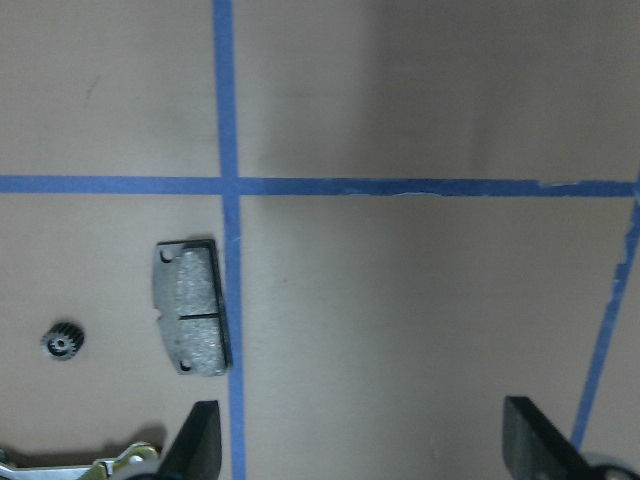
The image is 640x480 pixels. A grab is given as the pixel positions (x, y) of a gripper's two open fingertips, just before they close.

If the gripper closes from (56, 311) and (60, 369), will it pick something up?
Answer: Yes

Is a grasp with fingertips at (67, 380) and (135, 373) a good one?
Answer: No

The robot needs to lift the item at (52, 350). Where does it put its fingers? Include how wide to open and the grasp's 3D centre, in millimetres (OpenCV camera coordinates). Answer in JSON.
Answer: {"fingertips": [[32, 320], [92, 361]], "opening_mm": 43, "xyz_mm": [-162, 62, 289]}

